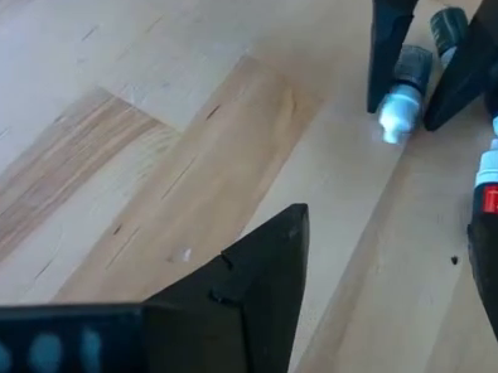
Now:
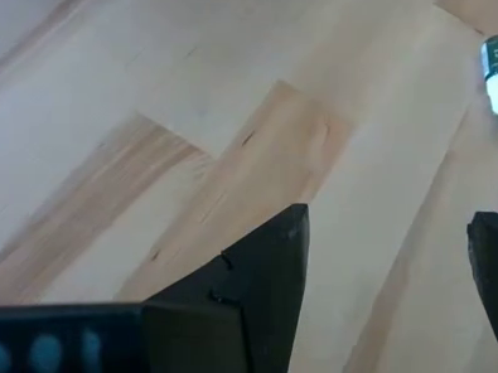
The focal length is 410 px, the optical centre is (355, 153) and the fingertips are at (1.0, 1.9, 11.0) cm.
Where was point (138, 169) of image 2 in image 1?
[98, 142]
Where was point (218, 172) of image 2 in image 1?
[182, 145]
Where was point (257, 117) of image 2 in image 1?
[222, 92]
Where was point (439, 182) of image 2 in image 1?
[408, 155]
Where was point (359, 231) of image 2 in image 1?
[326, 205]
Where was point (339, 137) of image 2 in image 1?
[306, 112]
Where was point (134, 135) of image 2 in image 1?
[93, 108]
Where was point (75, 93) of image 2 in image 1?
[30, 65]
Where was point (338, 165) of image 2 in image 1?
[305, 140]
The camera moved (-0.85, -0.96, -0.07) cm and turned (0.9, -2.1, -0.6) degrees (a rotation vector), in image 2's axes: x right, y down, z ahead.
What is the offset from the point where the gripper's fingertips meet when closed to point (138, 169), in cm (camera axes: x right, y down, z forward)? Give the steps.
Match in image 1: (98, 142)
Lens distortion: small
Corrected for the turn = (98, 142) rotated by (-0.9, 2.1, 0.6) degrees = (119, 146)
Shift in y = 146 - 169 = -23 px
Pixels from centre = 146 - 153 = -7 px
Depth = (focal length × move down - pixels from centre × move ahead) / shift = (410 × (-0.96) - (-7) × (-0.07)) / (-23) = (-393.6 - 0.49) / (-23) = -394.09 / (-23) = 17.1 cm
Right of the camera ≈ -9.2 cm
Down from the camera ≈ 0.7 cm
Offset = (right, down, depth) - fingertips = (-9.2, 0.7, 17.1) - (1.0, 1.9, 11.0) = (-10.2, -1.2, 6.1) cm
Between the fingers? no
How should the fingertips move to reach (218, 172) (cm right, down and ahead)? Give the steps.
Match in image 1: (182, 145)
Lens distortion: small
Corrected for the turn = (182, 145) rotated by (-0.9, 2.1, 0.6) degrees = (200, 150)
Shift in y = 150 - 172 = -22 px
Pixels from centre = 150 - 153 = -3 px
Depth = (focal length × move down - pixels from centre × move ahead) / shift = (410 × (-0.96) - (-3) × (-0.07)) / (-22) = (-393.6 - 0.21) / (-22) = -393.81 / (-22) = 17.9 cm
Right of the camera = (x - centre x) × depth / focal length = (218 - 355) × 17.9 / 410 = -6.0 cm
Down from the camera = (y - centre y) × depth / focal length = (172 - 153) × 17.9 / 410 = 0.8 cm
Offset = (right, down, depth) - fingertips = (-6.0, 0.8, 17.9) - (1.0, 1.9, 11.0) = (-7.0, -1.1, 6.9) cm
Between the fingers? no
